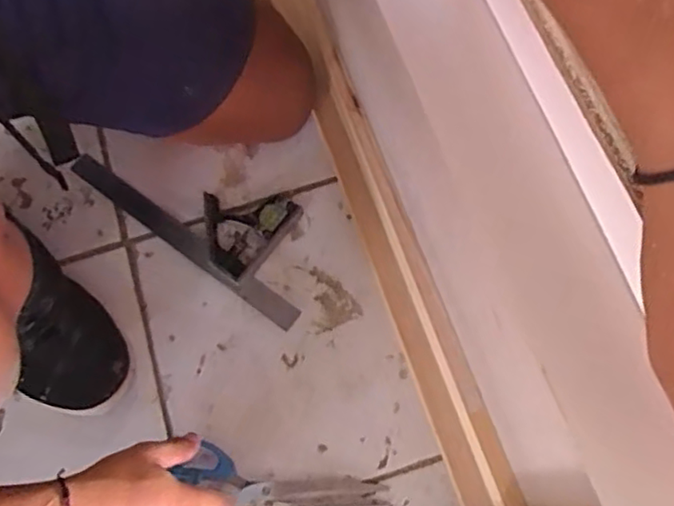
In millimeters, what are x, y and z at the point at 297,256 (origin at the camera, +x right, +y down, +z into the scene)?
(-41, 4, 659)

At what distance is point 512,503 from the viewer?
0.518 meters

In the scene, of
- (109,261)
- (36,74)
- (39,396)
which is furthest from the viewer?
(109,261)

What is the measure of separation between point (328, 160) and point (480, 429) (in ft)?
1.049

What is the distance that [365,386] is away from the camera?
61.4 cm

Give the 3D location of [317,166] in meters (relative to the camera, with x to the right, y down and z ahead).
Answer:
(-0.021, -0.093, 0.689)

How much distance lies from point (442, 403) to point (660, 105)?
45.6cm

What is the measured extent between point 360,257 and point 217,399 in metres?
0.199

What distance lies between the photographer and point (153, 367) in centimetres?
61.9

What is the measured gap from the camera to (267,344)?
2.064 feet

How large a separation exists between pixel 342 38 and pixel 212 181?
0.667ft

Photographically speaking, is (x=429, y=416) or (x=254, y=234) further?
(x=254, y=234)

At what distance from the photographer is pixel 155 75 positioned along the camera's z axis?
557 mm

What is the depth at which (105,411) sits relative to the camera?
600mm

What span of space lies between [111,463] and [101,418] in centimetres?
13.2

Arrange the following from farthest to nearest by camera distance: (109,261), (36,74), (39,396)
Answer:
(109,261) > (39,396) > (36,74)

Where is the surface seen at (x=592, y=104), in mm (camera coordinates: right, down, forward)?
(100, -58, 250)

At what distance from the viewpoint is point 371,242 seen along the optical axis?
26.14 inches

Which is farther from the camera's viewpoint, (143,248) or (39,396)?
(143,248)

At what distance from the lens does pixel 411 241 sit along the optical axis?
57.9cm

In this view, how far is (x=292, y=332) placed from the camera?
2.069 feet

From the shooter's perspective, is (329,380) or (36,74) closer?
(36,74)

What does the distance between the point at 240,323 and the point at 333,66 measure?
0.281 meters
